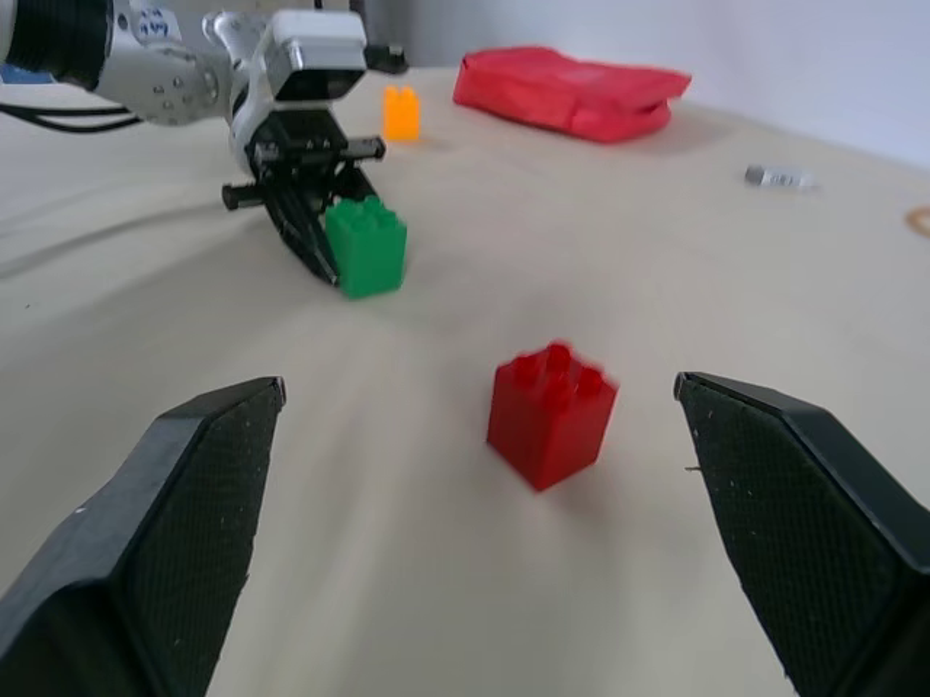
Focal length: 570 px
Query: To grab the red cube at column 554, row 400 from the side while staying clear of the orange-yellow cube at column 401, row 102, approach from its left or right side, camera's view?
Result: right
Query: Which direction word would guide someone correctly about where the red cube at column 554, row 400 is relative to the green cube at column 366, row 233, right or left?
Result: right
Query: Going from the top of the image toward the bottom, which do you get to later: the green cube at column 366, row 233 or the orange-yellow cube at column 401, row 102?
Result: the green cube
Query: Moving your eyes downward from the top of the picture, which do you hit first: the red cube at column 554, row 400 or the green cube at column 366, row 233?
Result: the green cube
